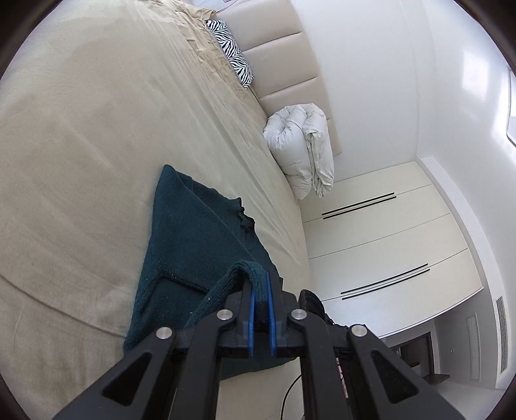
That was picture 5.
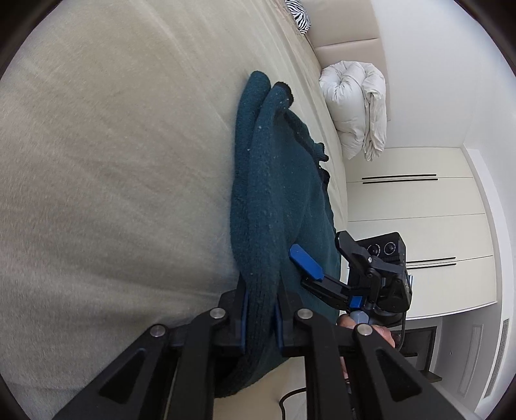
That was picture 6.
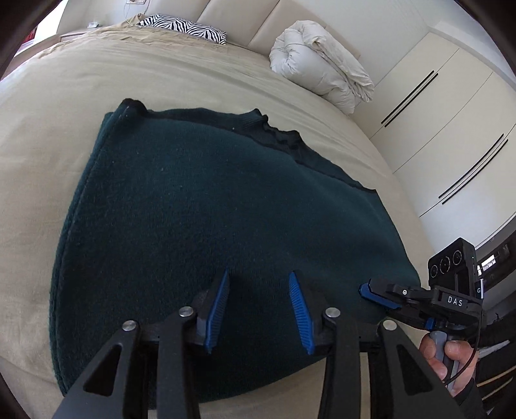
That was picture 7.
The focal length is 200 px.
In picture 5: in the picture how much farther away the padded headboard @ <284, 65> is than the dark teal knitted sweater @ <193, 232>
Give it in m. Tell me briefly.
Approximately 0.91 meters.
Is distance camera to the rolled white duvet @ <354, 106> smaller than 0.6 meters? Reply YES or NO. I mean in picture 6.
NO.
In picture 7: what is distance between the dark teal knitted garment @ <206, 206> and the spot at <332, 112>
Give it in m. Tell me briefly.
approx 0.93 meters
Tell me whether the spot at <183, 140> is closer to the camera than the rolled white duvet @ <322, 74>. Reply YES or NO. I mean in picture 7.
YES.
